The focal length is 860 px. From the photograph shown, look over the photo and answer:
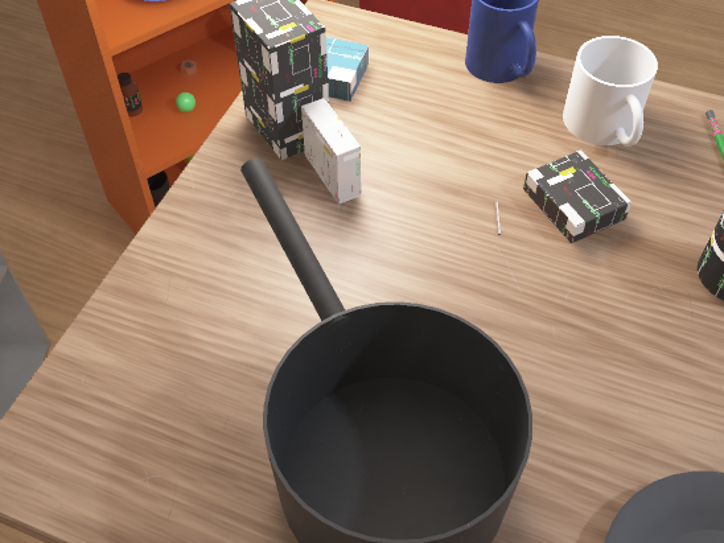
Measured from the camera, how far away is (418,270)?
86.5cm

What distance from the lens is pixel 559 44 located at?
8.390 feet

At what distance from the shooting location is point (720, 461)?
0.740 meters

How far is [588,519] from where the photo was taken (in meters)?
0.709

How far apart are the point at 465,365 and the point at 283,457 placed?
173 mm

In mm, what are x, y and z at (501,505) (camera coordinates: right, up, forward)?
(97, -163, 603)

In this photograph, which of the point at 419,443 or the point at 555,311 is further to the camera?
the point at 555,311

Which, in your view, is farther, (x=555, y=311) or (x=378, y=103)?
(x=378, y=103)

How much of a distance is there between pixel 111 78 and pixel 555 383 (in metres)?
1.110

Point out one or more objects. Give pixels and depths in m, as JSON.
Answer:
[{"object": "mug", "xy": [502, 28], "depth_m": 0.973}, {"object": "box", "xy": [279, 64], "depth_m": 0.856}, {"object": "pen", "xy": [723, 149], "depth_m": 0.955}]

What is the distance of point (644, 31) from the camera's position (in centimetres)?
259.3

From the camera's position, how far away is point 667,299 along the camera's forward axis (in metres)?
0.843

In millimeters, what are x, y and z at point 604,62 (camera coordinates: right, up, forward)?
(275, 237, 980)

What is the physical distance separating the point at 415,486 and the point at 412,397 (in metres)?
0.085

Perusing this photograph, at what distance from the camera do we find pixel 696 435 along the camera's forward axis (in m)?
0.755

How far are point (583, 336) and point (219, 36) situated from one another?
1.493m

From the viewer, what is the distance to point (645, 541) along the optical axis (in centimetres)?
68.8
